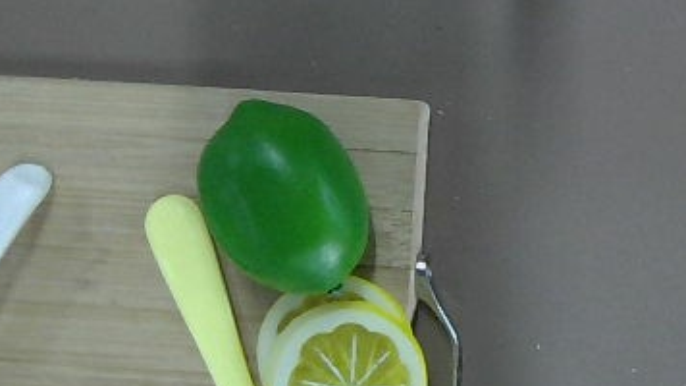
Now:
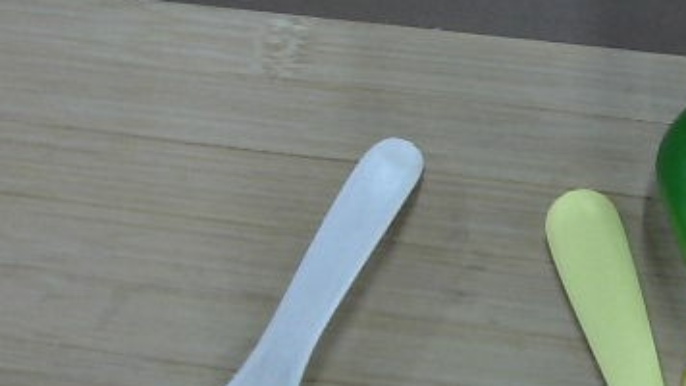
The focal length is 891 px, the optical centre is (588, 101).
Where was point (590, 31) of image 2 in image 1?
[194, 75]
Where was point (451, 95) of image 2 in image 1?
[74, 129]
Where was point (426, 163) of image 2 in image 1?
[55, 181]
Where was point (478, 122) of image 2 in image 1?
[96, 149]
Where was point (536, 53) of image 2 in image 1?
[139, 93]
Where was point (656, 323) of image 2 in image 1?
[238, 295]
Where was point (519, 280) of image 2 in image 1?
[132, 269]
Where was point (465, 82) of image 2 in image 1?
[85, 118]
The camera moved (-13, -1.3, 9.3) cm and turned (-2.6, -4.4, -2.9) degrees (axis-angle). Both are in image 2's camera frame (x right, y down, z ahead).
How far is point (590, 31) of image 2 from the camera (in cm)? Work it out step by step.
Match in image 1: (194, 75)
Lens distortion: small
Corrected for the turn = (194, 75) rotated by (2.6, 4.4, 2.9) degrees = (275, 18)
Disparity in x = 275 - 590 = -315 px
Pixels from centre = 275 - 588 = -313 px
Depth = (focal length × move right - pixels from centre × move ahead) / disparity = (891 × (-13) - (-313) × 9.3) / (-315) = (-11583 - (-2910.9)) / (-315) = -8672.1 / (-315) = 27.5 cm
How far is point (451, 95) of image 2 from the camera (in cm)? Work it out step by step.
Match in image 1: (74, 129)
Lens distortion: small
Corrected for the turn = (74, 129) rotated by (2.6, 4.4, 2.9) degrees = (162, 65)
Disparity in x = 162 - 451 = -289 px
Pixels from centre = 162 - 588 = -426 px
Depth = (focal length × move right - pixels from centre × move ahead) / disparity = (891 × (-13) - (-426) × 9.3) / (-289) = (-11583 - (-3961.8)) / (-289) = -7621.2 / (-289) = 26.4 cm
